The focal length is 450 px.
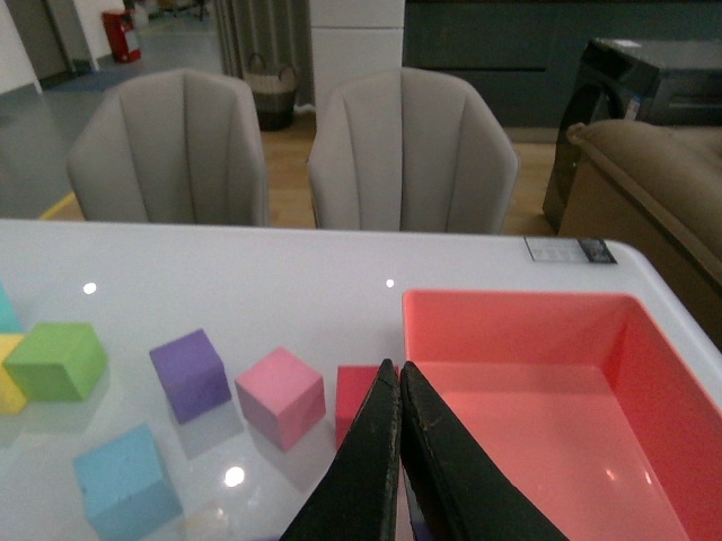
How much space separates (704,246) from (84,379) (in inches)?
45.36

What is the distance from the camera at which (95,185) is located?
3.423 ft

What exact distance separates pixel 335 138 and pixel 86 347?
0.641 m

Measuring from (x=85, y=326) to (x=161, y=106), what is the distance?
743 millimetres

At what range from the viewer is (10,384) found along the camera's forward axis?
1.511 ft

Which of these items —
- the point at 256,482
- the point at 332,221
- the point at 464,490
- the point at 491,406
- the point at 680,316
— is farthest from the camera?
the point at 332,221

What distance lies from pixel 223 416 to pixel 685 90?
177.7 cm

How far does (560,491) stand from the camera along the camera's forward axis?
40.7 cm

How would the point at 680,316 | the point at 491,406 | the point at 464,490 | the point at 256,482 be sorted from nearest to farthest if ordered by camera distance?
the point at 464,490, the point at 256,482, the point at 491,406, the point at 680,316

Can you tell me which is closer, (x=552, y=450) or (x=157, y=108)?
(x=552, y=450)

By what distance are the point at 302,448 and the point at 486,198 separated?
75.6 cm

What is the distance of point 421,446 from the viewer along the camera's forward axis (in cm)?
7.7

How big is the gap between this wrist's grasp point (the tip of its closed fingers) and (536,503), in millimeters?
379

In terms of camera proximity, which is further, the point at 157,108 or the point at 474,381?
the point at 157,108

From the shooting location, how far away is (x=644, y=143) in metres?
1.262

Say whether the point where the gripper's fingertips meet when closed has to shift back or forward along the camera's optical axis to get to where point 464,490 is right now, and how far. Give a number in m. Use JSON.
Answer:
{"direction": "back", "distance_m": 0.036}

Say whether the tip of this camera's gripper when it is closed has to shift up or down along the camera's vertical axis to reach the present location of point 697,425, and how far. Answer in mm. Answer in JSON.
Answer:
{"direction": "down", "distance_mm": 103}

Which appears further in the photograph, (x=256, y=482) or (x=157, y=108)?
(x=157, y=108)

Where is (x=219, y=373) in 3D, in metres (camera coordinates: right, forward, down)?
(-0.145, 0.456, 0.100)

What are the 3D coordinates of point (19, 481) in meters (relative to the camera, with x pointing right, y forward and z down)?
(-0.318, 0.415, 0.192)

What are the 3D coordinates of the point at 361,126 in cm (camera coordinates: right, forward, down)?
(0.0, 97.3, -32.4)

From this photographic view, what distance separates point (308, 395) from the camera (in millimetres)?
430

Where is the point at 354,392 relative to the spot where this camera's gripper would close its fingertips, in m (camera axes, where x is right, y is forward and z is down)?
(-0.014, 0.319, 0.087)

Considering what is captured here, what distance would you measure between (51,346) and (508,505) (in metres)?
0.534

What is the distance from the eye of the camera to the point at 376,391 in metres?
0.087

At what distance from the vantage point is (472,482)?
0.214ft

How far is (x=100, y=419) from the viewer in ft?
1.536
